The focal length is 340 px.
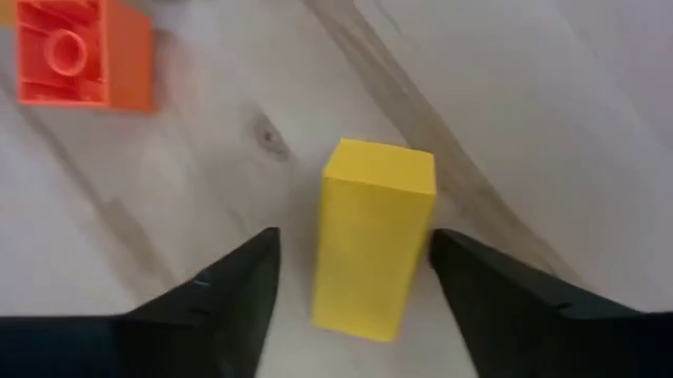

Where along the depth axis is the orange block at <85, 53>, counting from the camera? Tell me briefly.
I'd say 0.094 meters.
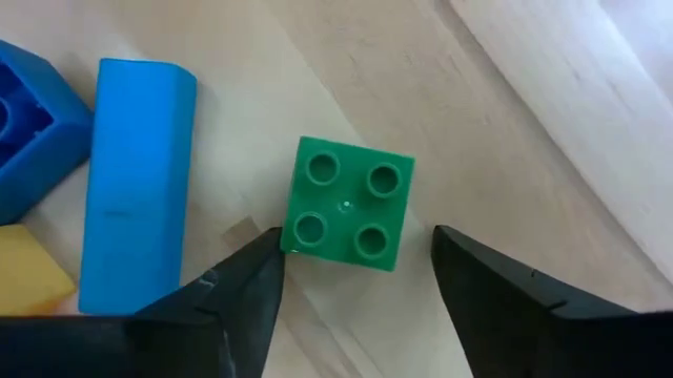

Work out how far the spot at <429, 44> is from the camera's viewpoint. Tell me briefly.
Depth: 0.100 meters.
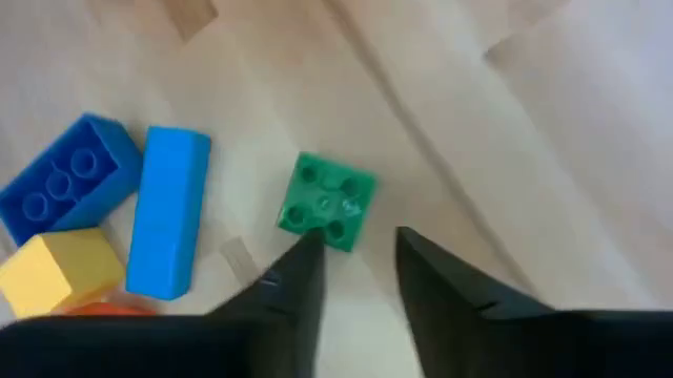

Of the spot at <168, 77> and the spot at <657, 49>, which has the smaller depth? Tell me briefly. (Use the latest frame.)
The closer one is the spot at <657, 49>.
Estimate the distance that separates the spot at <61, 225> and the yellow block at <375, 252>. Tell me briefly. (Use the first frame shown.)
Around 0.099 meters, point to point.
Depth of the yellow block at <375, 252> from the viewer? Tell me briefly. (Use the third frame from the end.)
The camera is 0.082 meters from the yellow block at <375, 252>.
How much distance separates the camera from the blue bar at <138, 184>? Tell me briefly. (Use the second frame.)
That's 0.088 meters.
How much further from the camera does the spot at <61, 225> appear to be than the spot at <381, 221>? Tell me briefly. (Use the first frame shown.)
The spot at <61, 225> sits 0.028 meters further back.
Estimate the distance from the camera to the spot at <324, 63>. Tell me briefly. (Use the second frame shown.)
About 0.101 meters from the camera.
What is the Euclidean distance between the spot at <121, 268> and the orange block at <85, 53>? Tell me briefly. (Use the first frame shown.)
That's roughly 0.062 meters.
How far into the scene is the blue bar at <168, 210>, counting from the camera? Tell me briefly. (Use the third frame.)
The camera is 0.149 meters from the blue bar at <168, 210>.
